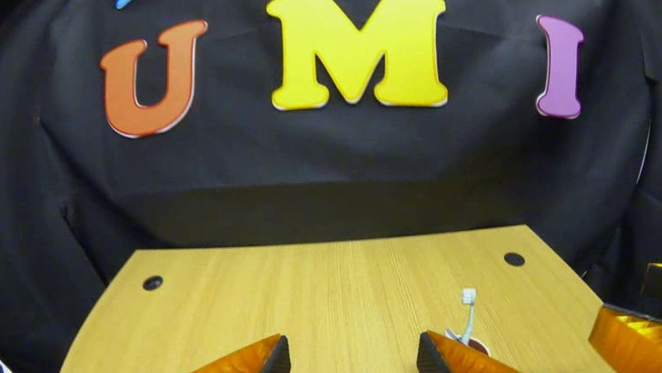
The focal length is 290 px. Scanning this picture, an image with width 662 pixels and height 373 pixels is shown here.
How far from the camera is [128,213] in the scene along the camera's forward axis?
0.64 meters

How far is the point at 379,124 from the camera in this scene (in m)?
0.54

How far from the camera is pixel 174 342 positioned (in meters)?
0.39

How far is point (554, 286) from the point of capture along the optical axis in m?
0.45

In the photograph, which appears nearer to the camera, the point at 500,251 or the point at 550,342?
the point at 550,342

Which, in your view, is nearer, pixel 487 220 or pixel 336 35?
pixel 336 35

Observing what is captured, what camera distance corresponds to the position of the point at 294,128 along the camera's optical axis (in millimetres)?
544

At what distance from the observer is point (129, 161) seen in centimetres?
57.5

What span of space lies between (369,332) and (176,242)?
0.56m

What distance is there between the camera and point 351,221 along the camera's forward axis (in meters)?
0.63

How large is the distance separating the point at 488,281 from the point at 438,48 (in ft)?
1.81

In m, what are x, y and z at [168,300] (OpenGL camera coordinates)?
(-0.357, -0.256, -0.487)

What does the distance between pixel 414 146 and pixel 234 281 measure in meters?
0.50

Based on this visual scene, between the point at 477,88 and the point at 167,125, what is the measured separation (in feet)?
2.15

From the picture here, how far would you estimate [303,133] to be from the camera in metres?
0.55

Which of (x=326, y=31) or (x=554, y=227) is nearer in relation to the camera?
(x=326, y=31)

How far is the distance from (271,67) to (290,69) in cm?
3.6

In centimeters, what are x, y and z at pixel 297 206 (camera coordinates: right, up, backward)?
(-7.3, -4.9, -61.9)

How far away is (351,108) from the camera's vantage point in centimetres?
53.2

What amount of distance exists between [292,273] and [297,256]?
64mm

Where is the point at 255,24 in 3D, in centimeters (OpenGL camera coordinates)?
(-15.2, 36.0, -45.2)
